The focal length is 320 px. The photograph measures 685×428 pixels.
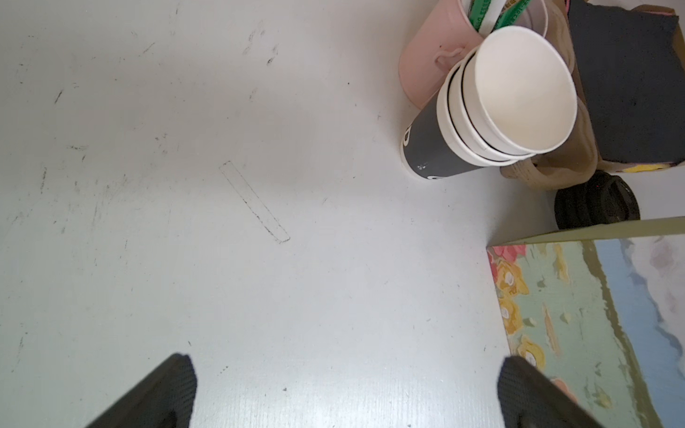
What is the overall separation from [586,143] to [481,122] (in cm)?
21.2

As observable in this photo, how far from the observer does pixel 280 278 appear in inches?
11.45

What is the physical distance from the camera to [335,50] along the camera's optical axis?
0.334 meters

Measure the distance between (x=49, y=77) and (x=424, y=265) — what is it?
0.375 metres

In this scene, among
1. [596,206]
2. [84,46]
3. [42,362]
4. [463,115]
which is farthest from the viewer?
[596,206]

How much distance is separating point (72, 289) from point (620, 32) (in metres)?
0.634

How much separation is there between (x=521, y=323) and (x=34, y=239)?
0.426m

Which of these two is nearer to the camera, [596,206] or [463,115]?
[463,115]

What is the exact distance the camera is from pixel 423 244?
1.088ft

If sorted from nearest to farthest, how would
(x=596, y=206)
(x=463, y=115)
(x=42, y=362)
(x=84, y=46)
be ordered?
(x=463, y=115) < (x=42, y=362) < (x=84, y=46) < (x=596, y=206)

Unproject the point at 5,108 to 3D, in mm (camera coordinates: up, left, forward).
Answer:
(81, 271, 253)

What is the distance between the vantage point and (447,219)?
0.342 meters

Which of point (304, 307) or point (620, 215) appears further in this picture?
point (620, 215)

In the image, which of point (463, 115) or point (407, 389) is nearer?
point (463, 115)

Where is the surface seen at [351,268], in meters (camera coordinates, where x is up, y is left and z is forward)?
(-0.049, -0.009, 0.308)

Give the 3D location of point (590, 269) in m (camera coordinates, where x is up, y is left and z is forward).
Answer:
(-0.038, -0.184, 0.232)

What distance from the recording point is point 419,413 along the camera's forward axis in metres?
0.308

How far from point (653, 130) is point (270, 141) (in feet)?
1.495

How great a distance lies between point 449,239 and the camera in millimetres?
340

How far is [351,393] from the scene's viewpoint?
0.967 ft

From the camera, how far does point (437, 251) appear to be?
33.4 centimetres

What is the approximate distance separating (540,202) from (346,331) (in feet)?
0.900

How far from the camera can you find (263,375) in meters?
0.278
